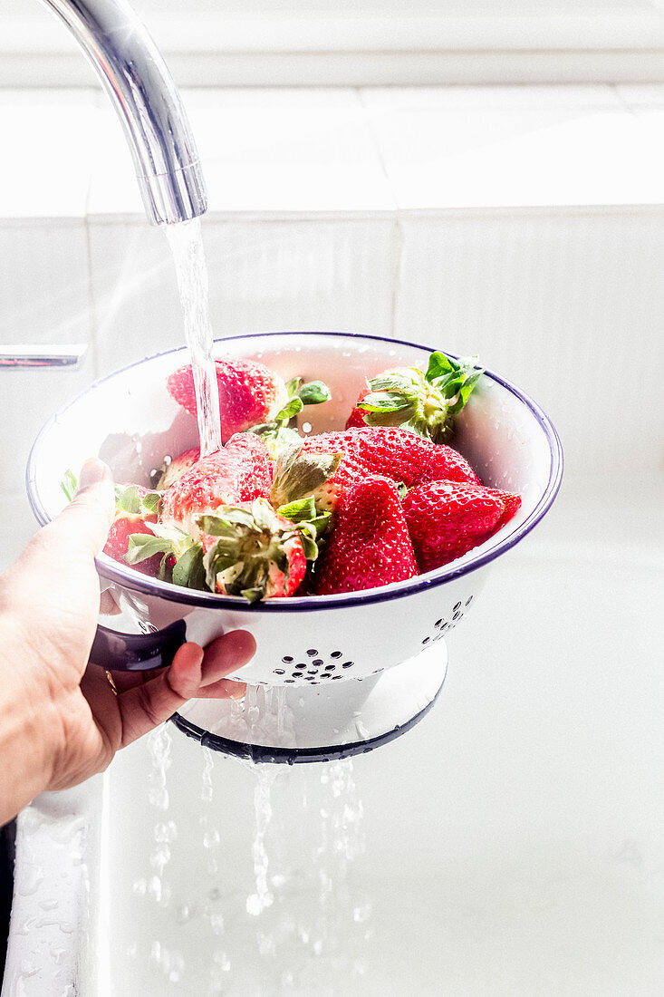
The red strawberry at (368, 459) appears at a camera distance of 53.3 centimeters.
The range from the camera to the colander foot base is 57.6 centimeters.
The blue rim of colander at (313, 602) has a depth from the camera of 46.9 centimeters.
For the white enamel colander at (294, 624) versus the point at (79, 276), the deeper object is the point at (79, 276).
The range from the camera to the point at (639, 319) is 74.5 centimeters.
The direct distance between the red strawberry at (368, 459) and the white enamel colander at (294, 624) works out to 8.3 centimeters.
The camera's distance to the point at (395, 789) comes out to 63.2 centimeters.
The colander foot base at (319, 714) lies at a distance from the blue rim of colander at (313, 602) of about 12.0 centimeters.
